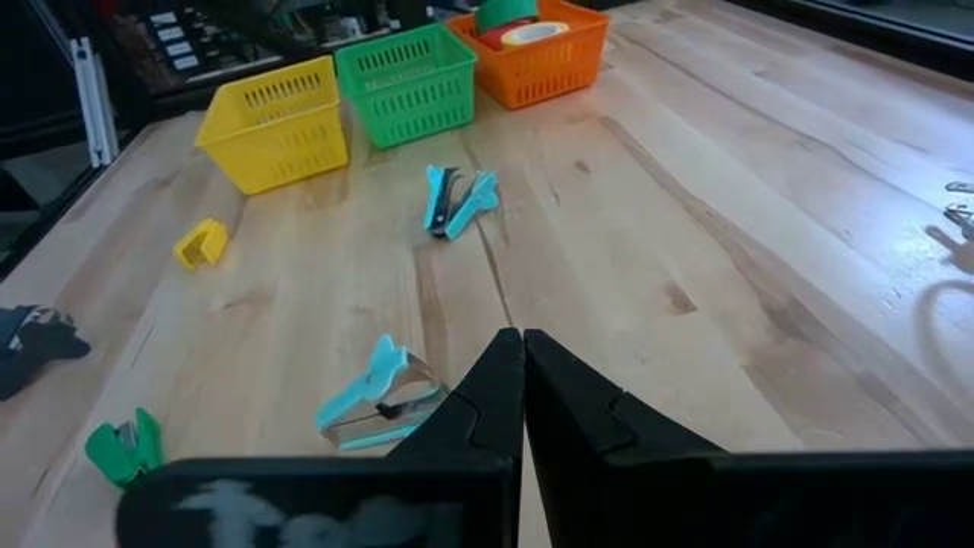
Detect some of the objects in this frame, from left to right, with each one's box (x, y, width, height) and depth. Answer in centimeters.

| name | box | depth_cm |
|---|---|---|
| metal binder clip | [85, 408, 79, 81] | 20.7 |
| yellow plastic basket | [195, 56, 154, 139] | 37.1 |
| metal binder clip | [317, 335, 130, 116] | 18.7 |
| green plastic basket | [335, 24, 141, 124] | 39.3 |
| metal binder clip | [425, 166, 74, 75] | 31.1 |
| orange plastic basket | [446, 2, 163, 108] | 41.8 |
| tape roll | [501, 21, 68, 28] | 43.7 |

